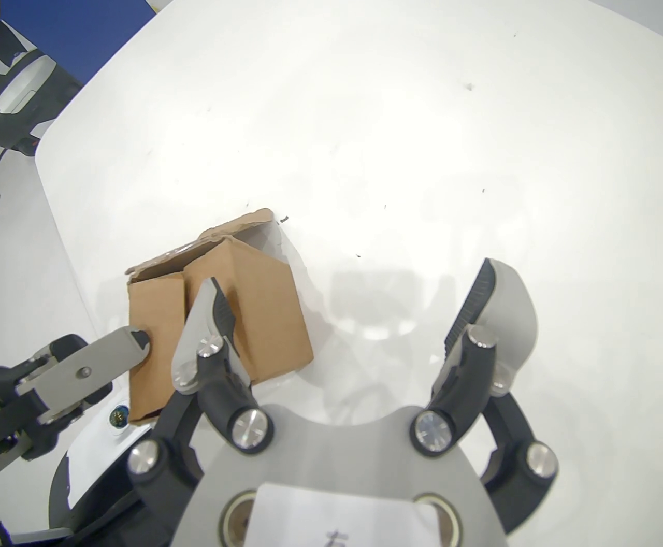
Prompt: What's the camera's distance to the point at x=243, y=63?
a) 289 millimeters b) 496 millimeters
Response: a

Prompt: How far apart are the point at x=228, y=153 and the point at x=521, y=339 in real space, point to point?
a) 572 millimeters b) 288 millimeters
Response: b

Prompt: So how far away from us is the point at x=228, y=153 in this picture?
a) 43 millimeters b) 77 millimeters c) 141 millimeters d) 256 millimeters
Response: d

Prompt: Is the point at x=521, y=339 more than 30 millimeters from where the picture was taken?
a) No b) Yes
Response: b

Prompt: Measure the straight-line distance from the carton at x=269, y=310 to the point at x=345, y=337.
a) 68 millimeters b) 38 millimeters
Response: a

Prompt: How far off is the point at x=465, y=76 from the point at x=250, y=152?
a) 219 millimeters b) 312 millimeters
Response: a

Prompt: distance from the point at x=177, y=408 to the point at x=243, y=63?
a) 1464 millimeters b) 734 millimeters c) 2920 millimeters d) 368 millimeters
Response: d

Prompt: How far is the carton at x=269, y=310 from me, looking through this camera?
a) 147 millimeters b) 411 millimeters c) 246 millimeters
Response: a

